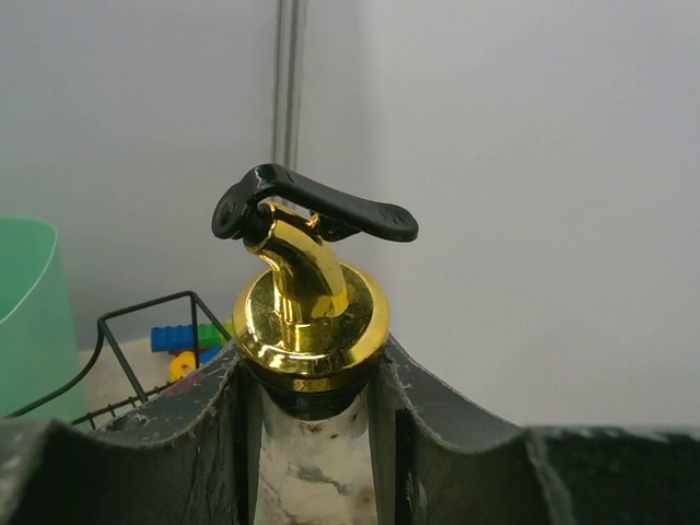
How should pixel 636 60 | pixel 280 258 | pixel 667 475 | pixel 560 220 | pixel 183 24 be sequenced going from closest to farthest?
pixel 667 475
pixel 280 258
pixel 636 60
pixel 560 220
pixel 183 24

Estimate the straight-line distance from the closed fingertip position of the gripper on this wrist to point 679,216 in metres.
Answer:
0.26

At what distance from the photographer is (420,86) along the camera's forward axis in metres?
0.46

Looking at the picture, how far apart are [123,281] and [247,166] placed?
26.0cm

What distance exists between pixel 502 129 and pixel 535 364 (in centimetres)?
19.4

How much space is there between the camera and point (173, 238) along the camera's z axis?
2.352ft

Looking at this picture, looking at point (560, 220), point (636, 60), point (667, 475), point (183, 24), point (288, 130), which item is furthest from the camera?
point (288, 130)

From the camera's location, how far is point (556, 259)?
1.189 feet

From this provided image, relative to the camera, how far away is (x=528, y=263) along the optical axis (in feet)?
1.26

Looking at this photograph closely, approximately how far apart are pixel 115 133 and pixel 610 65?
558 mm

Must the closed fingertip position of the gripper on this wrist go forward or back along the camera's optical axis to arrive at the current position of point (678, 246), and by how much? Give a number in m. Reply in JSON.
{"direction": "forward", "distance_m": 0.142}

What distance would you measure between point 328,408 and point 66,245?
2.183ft

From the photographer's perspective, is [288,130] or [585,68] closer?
[585,68]

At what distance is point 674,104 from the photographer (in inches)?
11.17

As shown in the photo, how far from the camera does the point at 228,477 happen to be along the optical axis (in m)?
0.09

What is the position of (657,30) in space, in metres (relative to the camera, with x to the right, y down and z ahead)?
(0.182, -0.138, 0.286)

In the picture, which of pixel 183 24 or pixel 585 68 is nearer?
pixel 585 68

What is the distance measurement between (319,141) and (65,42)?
323 millimetres

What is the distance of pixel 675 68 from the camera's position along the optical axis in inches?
11.05

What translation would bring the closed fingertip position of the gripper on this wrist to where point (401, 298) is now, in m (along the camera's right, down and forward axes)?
(0.068, 0.019, 0.391)

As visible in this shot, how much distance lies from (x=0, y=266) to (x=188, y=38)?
13.76 inches

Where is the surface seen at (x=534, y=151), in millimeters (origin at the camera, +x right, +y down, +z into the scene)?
(140, -85, 366)

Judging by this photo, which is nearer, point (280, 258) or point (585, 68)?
point (280, 258)

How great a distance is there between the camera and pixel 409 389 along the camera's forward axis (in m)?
0.09

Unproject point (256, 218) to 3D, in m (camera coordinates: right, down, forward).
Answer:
(-0.017, -0.008, 0.085)

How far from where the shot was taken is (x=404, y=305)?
21.22 inches

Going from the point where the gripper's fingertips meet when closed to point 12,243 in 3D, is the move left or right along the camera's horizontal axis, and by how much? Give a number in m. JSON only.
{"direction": "left", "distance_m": 0.346}
